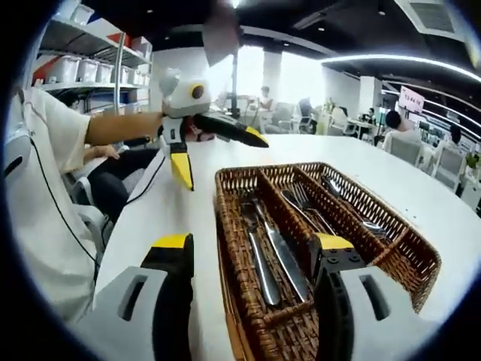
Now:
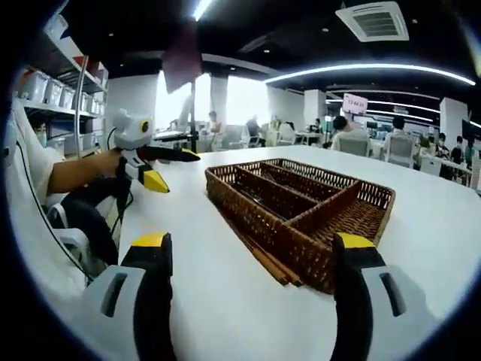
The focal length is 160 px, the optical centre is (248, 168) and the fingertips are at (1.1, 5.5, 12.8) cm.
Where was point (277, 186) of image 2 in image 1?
[298, 211]
